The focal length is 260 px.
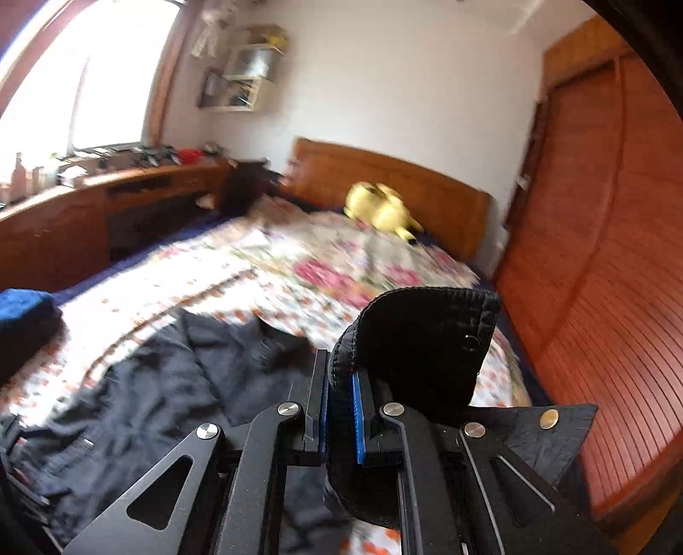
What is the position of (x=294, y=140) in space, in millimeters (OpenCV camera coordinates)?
(-317, -1068, 1618)

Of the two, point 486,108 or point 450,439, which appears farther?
point 486,108

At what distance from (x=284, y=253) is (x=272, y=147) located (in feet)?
3.64

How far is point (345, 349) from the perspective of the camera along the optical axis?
0.11 metres

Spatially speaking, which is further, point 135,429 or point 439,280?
point 439,280

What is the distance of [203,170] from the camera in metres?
1.46

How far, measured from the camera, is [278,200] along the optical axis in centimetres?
159.3

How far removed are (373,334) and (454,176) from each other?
177.1 centimetres

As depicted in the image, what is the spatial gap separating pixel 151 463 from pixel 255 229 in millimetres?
1148

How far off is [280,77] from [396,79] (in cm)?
84.6

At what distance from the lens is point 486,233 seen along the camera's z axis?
159.6 centimetres

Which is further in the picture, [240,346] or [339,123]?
[339,123]

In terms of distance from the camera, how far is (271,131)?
5.290ft

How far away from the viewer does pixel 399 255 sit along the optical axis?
4.339ft

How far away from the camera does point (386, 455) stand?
6.3 cm

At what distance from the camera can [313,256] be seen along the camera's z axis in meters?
1.10

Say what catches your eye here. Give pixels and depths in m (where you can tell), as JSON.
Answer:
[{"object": "blurred jacket", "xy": [171, 384], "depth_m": 0.358}, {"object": "cuff", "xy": [418, 342]}]

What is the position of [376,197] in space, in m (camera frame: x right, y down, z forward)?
(0.210, -0.537, 1.418)
